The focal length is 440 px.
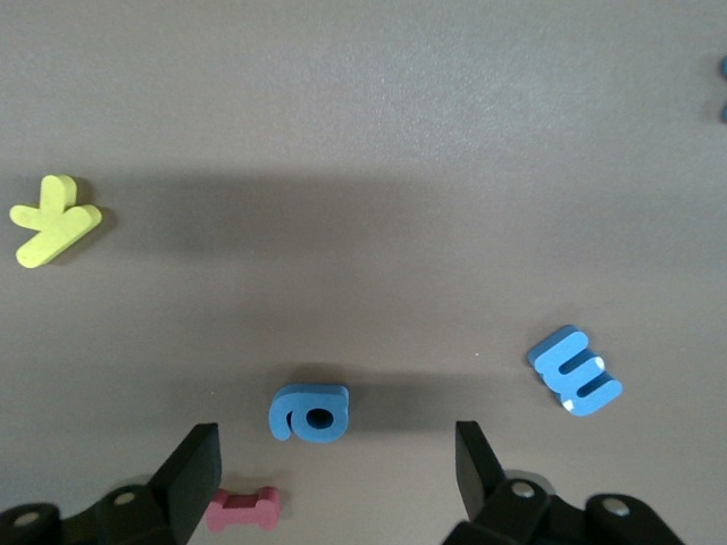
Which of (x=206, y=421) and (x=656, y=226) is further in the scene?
(x=206, y=421)

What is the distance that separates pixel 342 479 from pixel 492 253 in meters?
0.120

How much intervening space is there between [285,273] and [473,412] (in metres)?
0.100

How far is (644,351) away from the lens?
0.183 metres

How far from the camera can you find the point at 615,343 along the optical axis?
18.2cm

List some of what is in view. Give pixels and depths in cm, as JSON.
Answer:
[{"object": "blue letter", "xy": [309, 411], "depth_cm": 18.5}]

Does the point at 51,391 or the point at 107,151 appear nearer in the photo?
the point at 107,151

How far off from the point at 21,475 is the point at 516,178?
24.7 centimetres

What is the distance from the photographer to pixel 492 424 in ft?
0.626

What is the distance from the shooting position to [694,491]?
20.1 centimetres

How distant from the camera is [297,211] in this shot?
0.166 m

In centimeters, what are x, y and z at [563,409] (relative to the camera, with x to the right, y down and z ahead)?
(8.6, 5.9, 18.9)

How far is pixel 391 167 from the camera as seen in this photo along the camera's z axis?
0.533ft

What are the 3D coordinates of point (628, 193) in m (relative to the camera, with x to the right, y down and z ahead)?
(0.100, -0.031, 0.166)

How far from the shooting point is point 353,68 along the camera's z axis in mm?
154

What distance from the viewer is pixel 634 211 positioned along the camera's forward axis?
0.168 metres

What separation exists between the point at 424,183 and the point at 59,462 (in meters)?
0.199

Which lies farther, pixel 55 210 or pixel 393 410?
pixel 393 410
